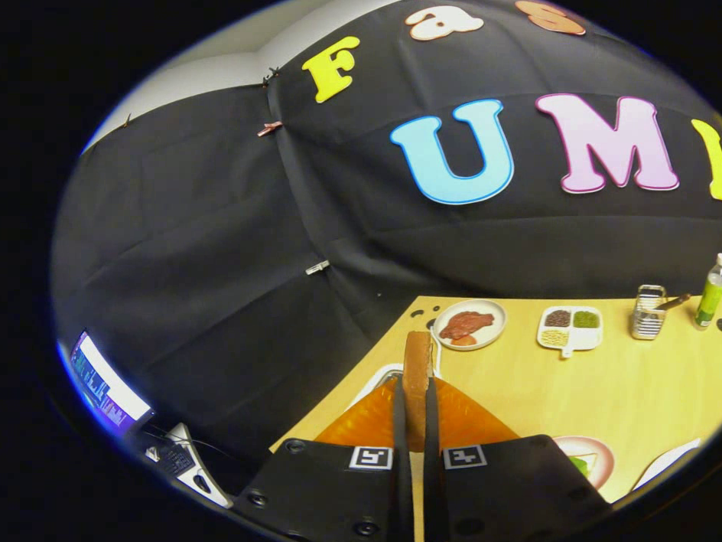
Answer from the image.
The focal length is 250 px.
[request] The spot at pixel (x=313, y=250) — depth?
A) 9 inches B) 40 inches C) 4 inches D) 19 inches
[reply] B) 40 inches
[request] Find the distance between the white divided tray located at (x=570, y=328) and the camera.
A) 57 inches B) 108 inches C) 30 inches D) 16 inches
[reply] D) 16 inches
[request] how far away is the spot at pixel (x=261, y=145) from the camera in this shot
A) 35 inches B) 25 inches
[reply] A) 35 inches
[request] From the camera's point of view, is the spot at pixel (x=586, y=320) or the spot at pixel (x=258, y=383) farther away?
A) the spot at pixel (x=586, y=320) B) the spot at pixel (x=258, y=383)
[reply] B) the spot at pixel (x=258, y=383)
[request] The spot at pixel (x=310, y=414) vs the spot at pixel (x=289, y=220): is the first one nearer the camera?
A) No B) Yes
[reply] B) Yes
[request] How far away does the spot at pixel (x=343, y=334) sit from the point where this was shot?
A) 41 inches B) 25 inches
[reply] A) 41 inches
